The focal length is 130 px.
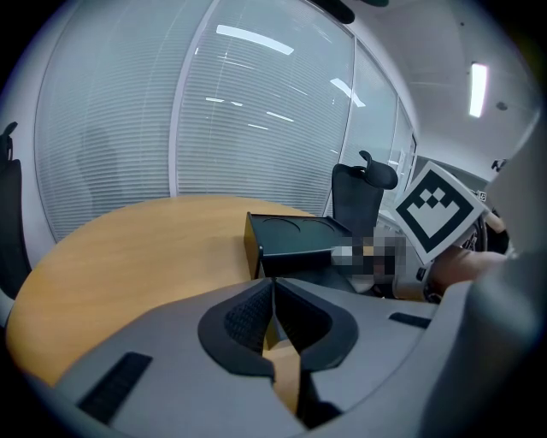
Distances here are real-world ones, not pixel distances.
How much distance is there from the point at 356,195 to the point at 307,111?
571 millimetres

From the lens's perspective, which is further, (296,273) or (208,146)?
(208,146)

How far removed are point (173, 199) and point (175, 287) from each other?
44.9 centimetres

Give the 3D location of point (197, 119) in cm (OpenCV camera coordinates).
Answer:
(-32.8, -43.5, 43.6)

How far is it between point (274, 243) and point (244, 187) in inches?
21.05

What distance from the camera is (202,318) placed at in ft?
0.17

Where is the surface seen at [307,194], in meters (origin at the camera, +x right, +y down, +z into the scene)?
(0.252, -0.172, 0.901)

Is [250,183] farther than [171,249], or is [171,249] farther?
[250,183]

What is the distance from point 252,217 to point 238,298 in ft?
0.70

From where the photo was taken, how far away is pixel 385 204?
1.84 m

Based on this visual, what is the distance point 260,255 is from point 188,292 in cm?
12.6

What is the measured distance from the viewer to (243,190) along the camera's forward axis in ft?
2.23

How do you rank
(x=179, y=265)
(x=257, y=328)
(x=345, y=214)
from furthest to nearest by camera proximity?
(x=345, y=214)
(x=179, y=265)
(x=257, y=328)

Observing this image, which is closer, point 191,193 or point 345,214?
point 191,193

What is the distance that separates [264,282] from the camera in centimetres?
9.7

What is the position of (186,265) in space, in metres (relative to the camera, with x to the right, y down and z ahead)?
(-0.156, 0.086, 0.204)

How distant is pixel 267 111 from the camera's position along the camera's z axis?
21.56 inches

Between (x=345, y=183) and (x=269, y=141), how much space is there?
1.474 feet

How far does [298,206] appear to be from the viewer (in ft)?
2.99

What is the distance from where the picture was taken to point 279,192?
31.16 inches

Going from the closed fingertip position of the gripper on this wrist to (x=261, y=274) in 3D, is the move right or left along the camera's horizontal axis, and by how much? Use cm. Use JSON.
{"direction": "left", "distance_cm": 2.3}

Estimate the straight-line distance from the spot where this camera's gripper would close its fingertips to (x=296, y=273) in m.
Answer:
0.11

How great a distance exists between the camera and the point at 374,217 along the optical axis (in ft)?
2.38

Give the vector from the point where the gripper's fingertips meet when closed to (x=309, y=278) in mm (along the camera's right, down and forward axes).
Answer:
(57, 51, 98)

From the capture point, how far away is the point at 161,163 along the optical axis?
1.462 ft

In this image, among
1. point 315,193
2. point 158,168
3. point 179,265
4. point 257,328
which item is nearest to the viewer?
point 257,328

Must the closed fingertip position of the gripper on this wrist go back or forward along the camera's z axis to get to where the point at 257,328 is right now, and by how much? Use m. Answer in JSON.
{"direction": "back", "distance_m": 0.032}
